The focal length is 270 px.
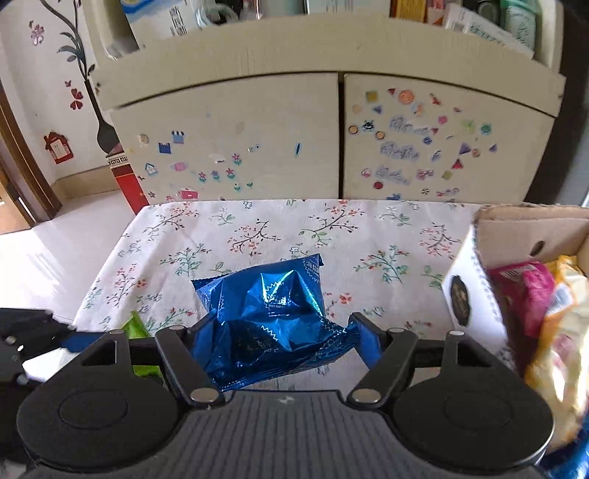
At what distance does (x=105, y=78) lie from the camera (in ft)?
0.685

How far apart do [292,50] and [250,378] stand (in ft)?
0.809

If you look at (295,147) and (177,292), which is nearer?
(177,292)

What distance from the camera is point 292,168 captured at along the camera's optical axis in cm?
28.8

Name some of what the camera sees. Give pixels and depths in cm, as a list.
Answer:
- crumpled blue foil snack bag (269, 306): 13.0 cm
- cream cabinet (331, 140): 25.6 cm
- open cardboard box (515, 236): 15.8 cm
- green packet (136, 328): 18.1 cm

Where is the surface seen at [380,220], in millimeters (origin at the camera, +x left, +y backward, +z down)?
(-101, -281, -34)

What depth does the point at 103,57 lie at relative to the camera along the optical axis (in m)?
0.200

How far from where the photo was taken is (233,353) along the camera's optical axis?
0.120m

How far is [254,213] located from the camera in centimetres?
31.0

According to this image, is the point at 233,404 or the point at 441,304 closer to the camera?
the point at 233,404

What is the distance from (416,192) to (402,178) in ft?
0.094

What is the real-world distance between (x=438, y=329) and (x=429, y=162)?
0.176 m

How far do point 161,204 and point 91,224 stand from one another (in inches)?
28.61

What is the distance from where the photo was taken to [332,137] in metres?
0.253

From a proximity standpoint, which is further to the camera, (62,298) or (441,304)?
(62,298)

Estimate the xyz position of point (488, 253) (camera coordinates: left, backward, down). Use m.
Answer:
(-0.157, -0.170, 0.001)

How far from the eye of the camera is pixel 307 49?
0.190 m

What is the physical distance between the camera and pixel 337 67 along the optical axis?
0.652 ft
